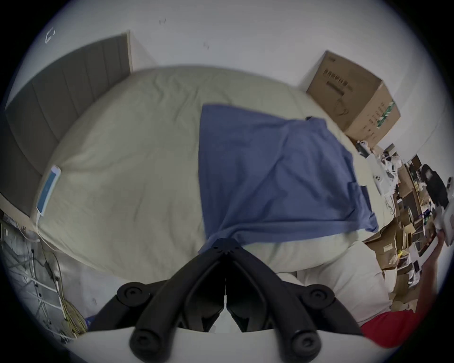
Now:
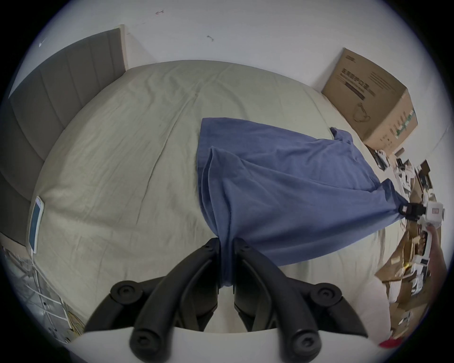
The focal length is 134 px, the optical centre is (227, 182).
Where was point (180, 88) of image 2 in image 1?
[183, 88]
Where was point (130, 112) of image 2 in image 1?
[144, 104]
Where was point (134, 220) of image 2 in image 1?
[154, 168]
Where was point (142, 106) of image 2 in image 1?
[154, 100]
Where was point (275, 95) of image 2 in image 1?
[260, 94]
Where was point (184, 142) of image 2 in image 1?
[190, 123]
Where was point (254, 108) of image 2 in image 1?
[241, 103]
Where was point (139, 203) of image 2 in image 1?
[158, 158]
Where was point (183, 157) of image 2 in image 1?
[190, 131]
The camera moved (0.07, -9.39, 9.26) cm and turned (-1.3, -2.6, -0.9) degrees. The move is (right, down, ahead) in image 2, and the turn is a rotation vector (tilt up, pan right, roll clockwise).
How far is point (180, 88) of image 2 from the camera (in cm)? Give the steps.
Match in image 1: (183, 88)
Lens distortion: too large to triangulate
Depth by eye ≈ 36.3 cm
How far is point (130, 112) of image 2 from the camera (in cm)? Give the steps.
Match in image 1: (144, 104)
Lens distortion: too large to triangulate
Depth by eye ≈ 28.2 cm
